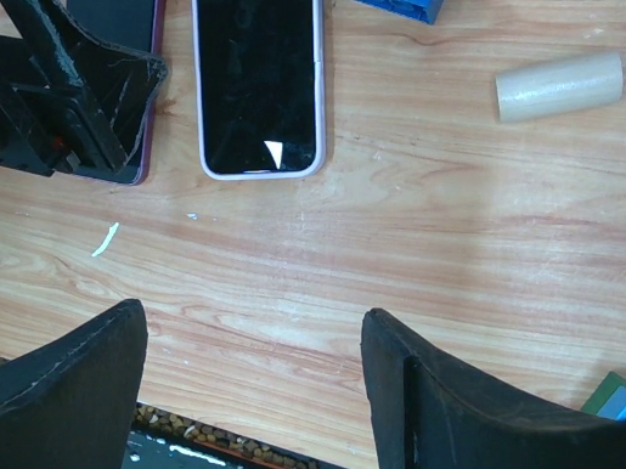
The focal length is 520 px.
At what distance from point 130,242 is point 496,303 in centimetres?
23.1

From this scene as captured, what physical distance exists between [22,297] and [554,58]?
0.38 meters

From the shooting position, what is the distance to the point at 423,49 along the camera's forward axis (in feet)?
0.92

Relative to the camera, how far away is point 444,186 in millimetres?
283

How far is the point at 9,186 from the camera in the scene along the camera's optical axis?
0.37m

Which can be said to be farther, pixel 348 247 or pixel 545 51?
pixel 348 247

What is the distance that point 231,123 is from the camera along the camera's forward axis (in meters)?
0.30

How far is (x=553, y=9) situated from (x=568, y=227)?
0.11 m

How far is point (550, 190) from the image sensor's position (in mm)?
269

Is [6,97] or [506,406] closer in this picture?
[506,406]

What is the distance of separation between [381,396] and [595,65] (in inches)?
7.70

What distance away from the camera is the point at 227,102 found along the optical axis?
0.989ft

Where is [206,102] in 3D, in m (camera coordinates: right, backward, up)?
(-0.063, -0.305, 0.077)

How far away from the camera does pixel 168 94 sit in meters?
0.33

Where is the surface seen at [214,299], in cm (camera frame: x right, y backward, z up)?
(-6.4, -33.0, -4.2)

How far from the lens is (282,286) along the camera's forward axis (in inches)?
12.42

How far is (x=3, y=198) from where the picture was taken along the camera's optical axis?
37.4 centimetres

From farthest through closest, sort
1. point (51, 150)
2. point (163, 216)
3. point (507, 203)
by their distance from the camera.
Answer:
point (163, 216), point (507, 203), point (51, 150)

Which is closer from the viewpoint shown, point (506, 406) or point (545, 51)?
point (506, 406)

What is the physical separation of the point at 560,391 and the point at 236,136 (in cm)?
22.2

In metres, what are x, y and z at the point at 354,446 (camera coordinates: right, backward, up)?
(0.024, -0.312, -0.128)

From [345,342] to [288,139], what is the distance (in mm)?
122

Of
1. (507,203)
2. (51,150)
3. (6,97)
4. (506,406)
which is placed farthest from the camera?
(507,203)
